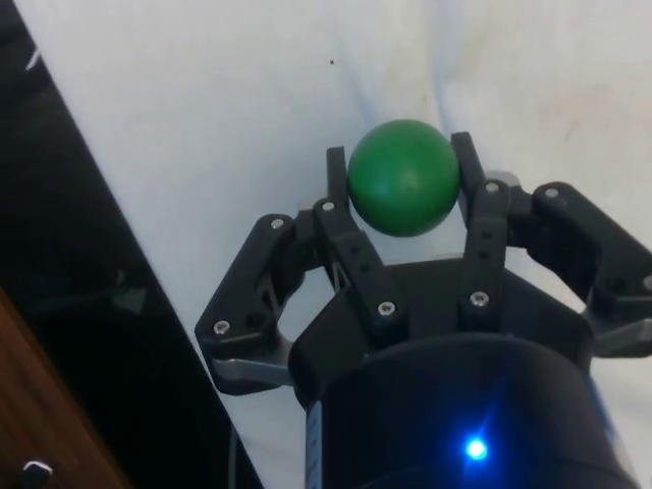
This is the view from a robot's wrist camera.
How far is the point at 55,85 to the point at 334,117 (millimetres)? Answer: 181 millimetres
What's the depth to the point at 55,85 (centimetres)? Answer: 39.4 centimetres
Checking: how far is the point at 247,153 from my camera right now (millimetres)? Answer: 386 millimetres
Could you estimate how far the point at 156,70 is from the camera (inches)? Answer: 14.5 inches
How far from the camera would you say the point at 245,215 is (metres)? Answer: 0.415 metres
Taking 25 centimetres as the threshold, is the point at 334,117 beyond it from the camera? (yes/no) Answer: Yes
